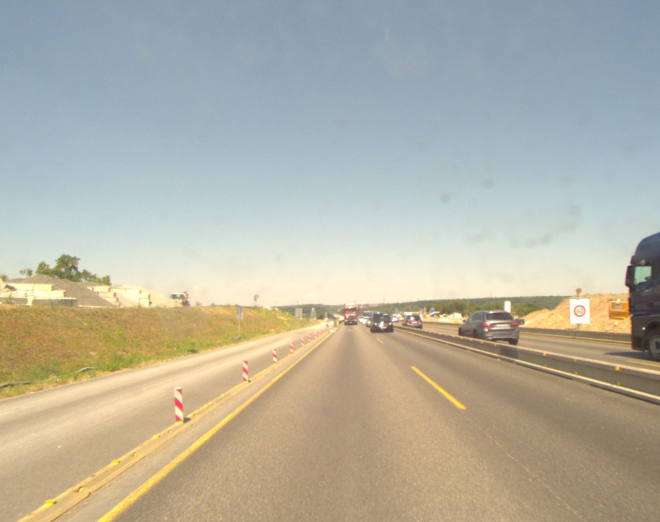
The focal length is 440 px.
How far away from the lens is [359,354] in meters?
18.0

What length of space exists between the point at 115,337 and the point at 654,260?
23.7 m

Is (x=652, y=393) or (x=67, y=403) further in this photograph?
(x=67, y=403)

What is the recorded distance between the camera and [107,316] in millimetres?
25452

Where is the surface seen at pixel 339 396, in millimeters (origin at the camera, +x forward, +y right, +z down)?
(8897, 205, 2862)

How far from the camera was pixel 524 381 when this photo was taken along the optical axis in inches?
388

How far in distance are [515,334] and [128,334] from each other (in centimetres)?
2046

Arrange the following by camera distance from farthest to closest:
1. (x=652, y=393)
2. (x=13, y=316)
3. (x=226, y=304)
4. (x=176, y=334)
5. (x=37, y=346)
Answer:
(x=226, y=304) > (x=176, y=334) > (x=13, y=316) > (x=37, y=346) > (x=652, y=393)

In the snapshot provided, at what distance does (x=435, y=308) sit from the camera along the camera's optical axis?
72.9 m

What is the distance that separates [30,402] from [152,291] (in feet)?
193

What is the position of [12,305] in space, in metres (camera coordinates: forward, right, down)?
(20.94, -14.75, 2.19)

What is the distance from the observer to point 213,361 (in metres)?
17.8

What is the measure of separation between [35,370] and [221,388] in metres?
8.56

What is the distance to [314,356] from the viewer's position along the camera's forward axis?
18017mm

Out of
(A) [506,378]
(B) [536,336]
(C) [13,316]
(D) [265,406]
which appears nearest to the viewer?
(D) [265,406]

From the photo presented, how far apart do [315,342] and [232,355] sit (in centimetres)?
782

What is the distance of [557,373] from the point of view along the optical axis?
973cm

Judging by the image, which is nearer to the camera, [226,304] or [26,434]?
[26,434]

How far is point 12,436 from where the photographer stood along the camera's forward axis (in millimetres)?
6701

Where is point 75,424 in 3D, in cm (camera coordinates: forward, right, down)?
(734, -432, 281)

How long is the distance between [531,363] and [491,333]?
21.1ft

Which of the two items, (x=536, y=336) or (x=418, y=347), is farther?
(x=536, y=336)

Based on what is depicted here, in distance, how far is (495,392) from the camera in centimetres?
866
